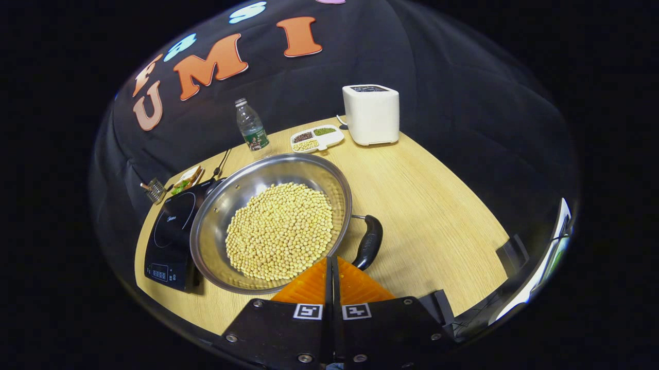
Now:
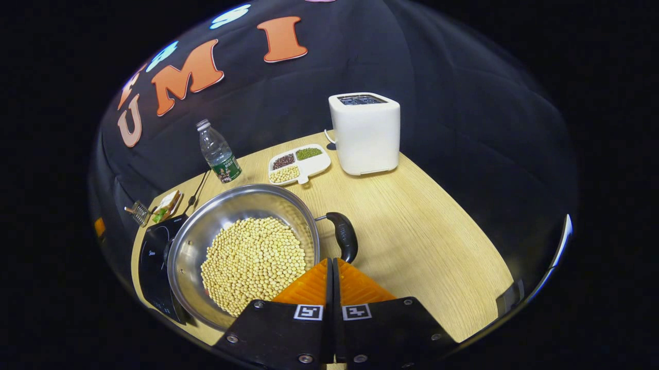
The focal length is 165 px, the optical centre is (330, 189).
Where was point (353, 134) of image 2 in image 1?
[363, 114]
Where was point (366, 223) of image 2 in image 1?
[376, 178]
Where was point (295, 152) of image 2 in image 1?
[312, 130]
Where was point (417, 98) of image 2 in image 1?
[418, 91]
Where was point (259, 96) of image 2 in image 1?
[280, 86]
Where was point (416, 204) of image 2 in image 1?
[413, 165]
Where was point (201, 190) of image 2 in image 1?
[224, 163]
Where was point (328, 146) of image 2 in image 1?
[341, 126]
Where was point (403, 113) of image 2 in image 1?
[403, 100]
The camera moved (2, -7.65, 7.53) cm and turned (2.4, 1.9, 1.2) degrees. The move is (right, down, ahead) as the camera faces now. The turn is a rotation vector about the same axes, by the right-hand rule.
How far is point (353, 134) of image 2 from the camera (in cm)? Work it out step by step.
Match in image 1: (363, 114)
Lens distortion: too large to triangulate
Depth by eye ≈ 25.5 cm
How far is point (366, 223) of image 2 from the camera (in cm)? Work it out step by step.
Match in image 1: (376, 178)
Lens distortion: too large to triangulate
Depth by eye ≈ 24.1 cm
